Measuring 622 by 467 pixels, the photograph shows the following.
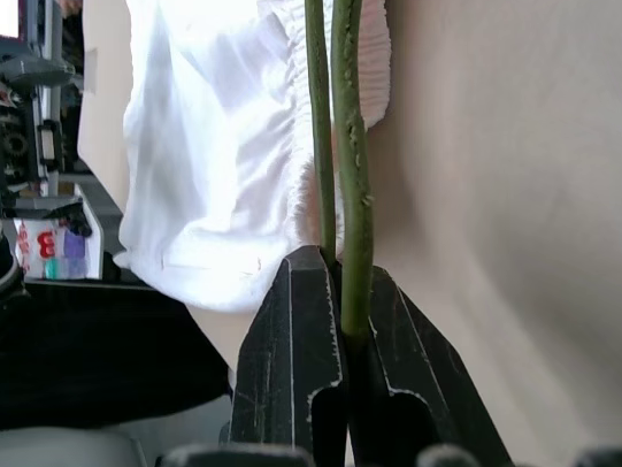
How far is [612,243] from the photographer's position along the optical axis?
4.03 inches

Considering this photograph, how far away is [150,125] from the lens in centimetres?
32.9

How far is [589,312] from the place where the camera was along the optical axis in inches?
4.22

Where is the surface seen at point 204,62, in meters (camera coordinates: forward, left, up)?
(0.215, 0.051, 0.082)

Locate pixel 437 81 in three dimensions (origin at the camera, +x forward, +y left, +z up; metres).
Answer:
(0.138, -0.038, 0.046)

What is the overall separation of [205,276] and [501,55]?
0.19 m

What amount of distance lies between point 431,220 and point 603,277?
5.1 centimetres

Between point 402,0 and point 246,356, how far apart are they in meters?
0.13

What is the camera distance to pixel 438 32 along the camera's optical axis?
13.6 cm

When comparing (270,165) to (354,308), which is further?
(270,165)

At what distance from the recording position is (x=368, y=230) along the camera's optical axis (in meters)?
0.07

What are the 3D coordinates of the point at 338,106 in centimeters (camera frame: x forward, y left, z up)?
(6.3, -0.4, 1.8)

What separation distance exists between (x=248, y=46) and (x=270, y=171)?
0.06 m

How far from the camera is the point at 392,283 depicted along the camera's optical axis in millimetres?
74

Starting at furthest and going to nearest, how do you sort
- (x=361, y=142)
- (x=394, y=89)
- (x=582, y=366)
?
(x=394, y=89) → (x=582, y=366) → (x=361, y=142)

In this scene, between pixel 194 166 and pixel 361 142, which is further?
pixel 194 166

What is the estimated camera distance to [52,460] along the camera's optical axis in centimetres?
33.7

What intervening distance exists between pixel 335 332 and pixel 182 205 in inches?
10.26

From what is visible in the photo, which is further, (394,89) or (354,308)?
(394,89)

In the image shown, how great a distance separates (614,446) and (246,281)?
0.15m

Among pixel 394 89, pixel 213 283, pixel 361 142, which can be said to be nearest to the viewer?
pixel 361 142

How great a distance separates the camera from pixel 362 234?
0.07m

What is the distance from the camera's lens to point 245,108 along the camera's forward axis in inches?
7.31
